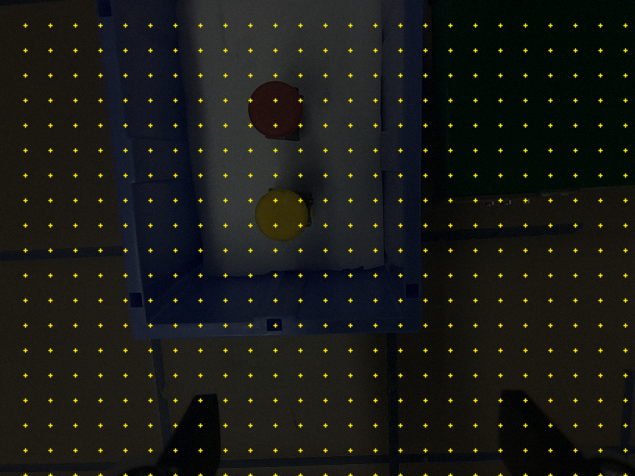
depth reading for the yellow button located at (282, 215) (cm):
34
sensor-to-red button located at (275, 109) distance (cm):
32
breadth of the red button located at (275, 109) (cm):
4
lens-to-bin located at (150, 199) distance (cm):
34
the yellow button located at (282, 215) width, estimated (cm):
4
